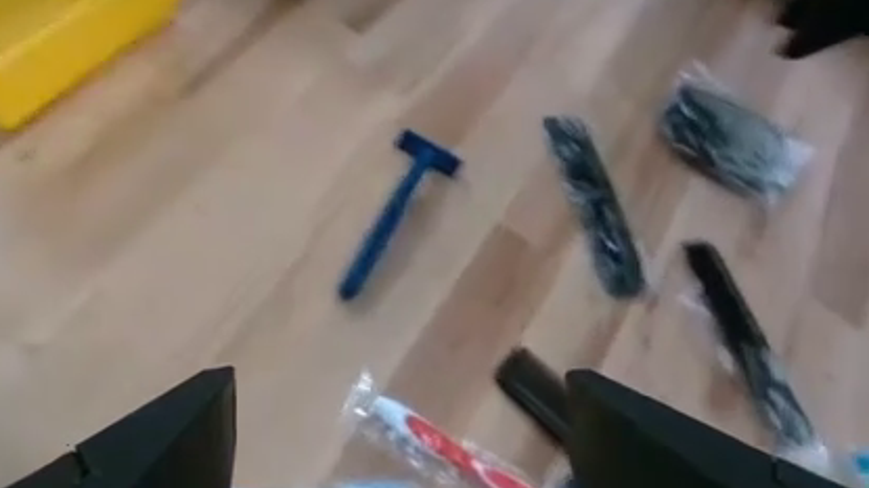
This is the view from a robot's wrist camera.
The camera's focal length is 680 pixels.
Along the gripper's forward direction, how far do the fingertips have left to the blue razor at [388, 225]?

Estimated 25.3 centimeters.

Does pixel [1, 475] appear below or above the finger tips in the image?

Pixel [1, 475] appears below the finger tips in the image.

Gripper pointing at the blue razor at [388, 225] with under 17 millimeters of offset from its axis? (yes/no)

No

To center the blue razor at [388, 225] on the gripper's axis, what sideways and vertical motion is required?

Shift 1.4 centimeters to the right and 3.3 centimeters down.

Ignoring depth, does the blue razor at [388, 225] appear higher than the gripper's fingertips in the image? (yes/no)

Yes.

